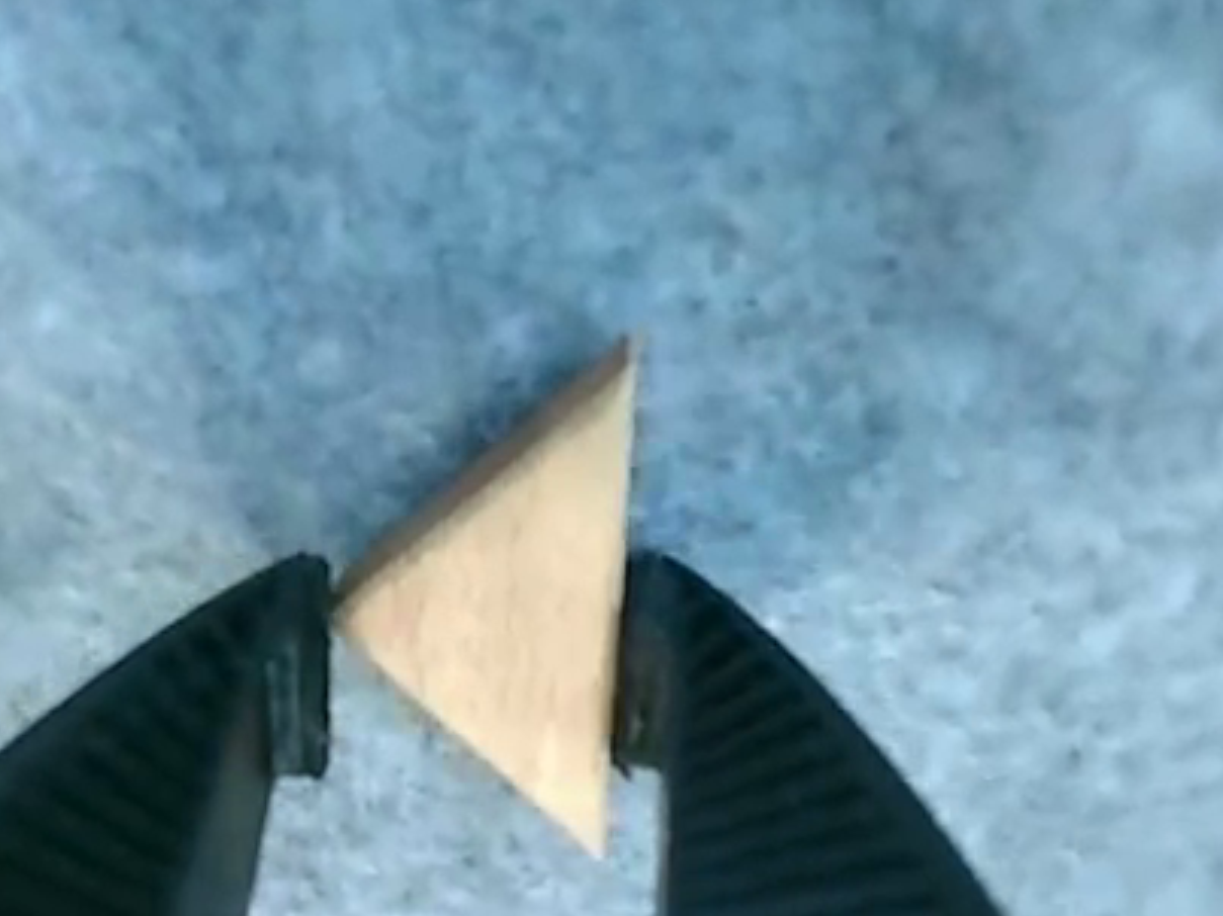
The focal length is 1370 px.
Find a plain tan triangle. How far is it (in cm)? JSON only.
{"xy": [487, 605], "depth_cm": 11.3}
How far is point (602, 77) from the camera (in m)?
0.101
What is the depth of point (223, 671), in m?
0.105
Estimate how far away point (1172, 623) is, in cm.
11.5
